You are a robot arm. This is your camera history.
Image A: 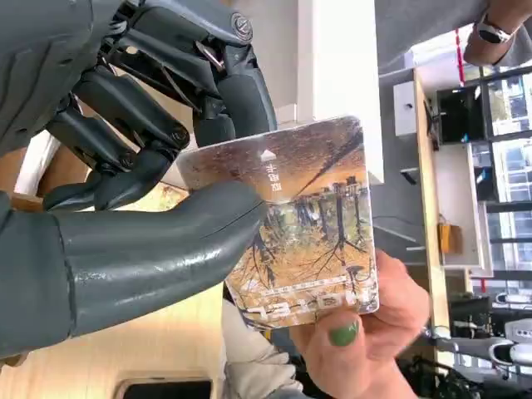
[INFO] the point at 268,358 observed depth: 32.5 in
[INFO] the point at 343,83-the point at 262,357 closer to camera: the point at 343,83
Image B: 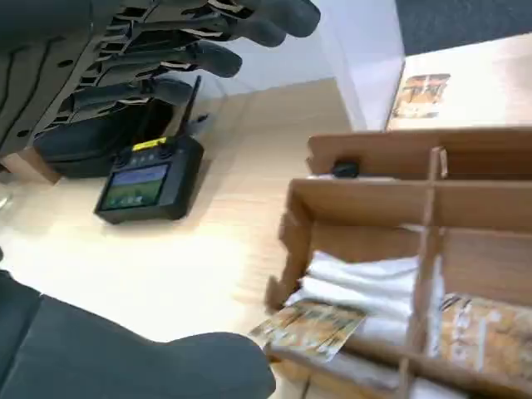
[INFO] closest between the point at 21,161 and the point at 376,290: the point at 376,290
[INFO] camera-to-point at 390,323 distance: 10.1 in
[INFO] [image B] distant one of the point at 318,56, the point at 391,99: the point at 318,56
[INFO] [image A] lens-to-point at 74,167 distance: 9.5 in
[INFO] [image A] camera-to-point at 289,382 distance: 31.5 in
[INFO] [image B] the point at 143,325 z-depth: 15.8 in
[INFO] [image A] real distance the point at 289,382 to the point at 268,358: 2.6 in
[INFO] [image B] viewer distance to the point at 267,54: 24.6 in
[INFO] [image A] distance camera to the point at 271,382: 30.6 in
